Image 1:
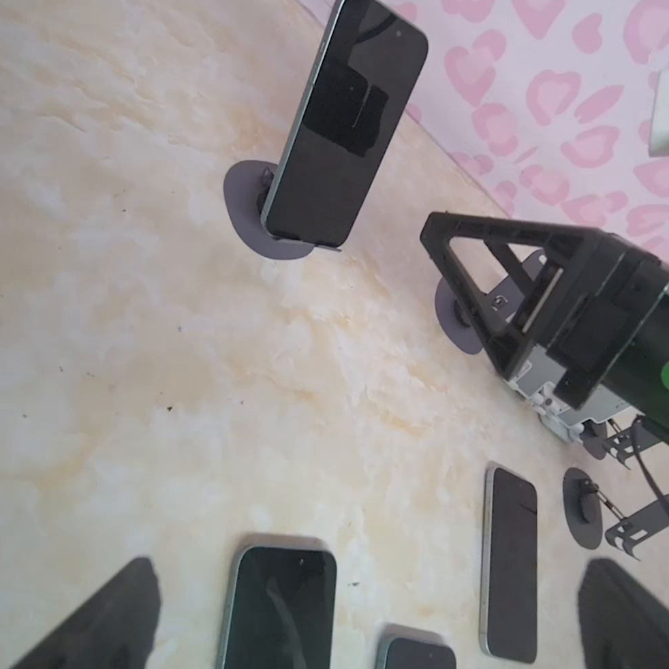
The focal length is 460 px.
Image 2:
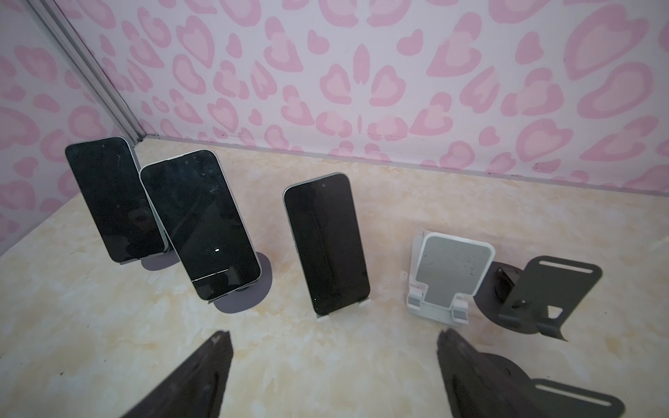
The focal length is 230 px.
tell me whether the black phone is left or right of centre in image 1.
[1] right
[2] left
1
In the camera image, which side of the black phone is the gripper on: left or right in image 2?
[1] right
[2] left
1
